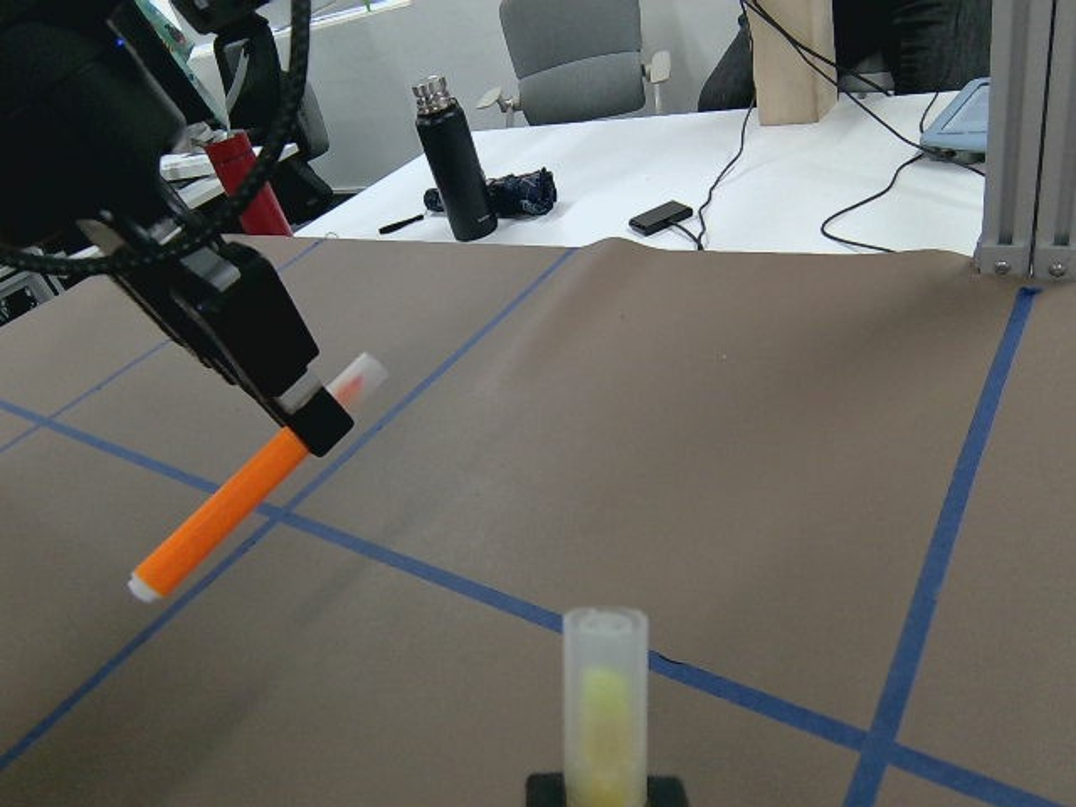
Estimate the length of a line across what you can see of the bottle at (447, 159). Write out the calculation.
Actual size ≈ 7.0 cm
Opposite edges: (429, 166), (475, 150)
Size in the image = √((475 − 429)² + (166 − 150)²) = 49 px
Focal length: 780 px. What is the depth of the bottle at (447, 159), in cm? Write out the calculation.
Distance = focal length × actual size ÷ size in the image = 780 × 7.0 ÷ 49 = 111.4 cm
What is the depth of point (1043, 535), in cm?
36.9
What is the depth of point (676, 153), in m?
1.23
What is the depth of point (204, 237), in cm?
25.1
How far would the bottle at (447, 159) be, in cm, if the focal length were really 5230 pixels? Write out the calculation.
Distance = focal length × actual size ÷ size in the image = 5230 × 7.0 ÷ 49 = 747.1 cm
